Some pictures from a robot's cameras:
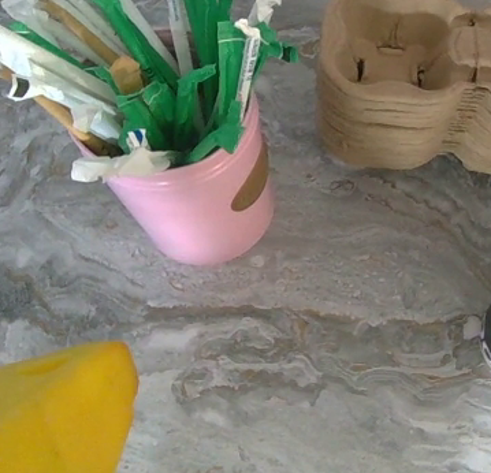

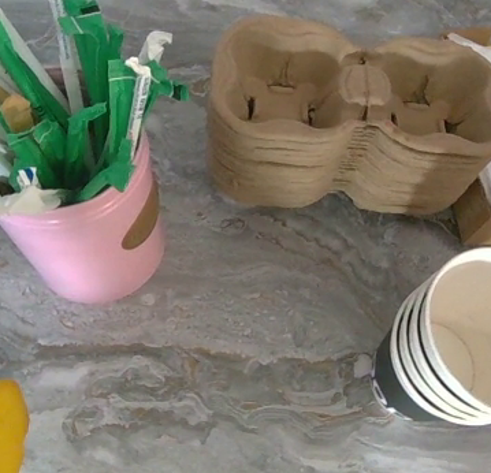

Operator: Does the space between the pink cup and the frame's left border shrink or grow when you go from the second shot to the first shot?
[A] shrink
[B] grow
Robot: B
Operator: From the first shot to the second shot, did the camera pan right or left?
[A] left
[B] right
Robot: B
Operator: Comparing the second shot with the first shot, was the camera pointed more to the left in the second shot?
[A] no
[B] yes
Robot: A
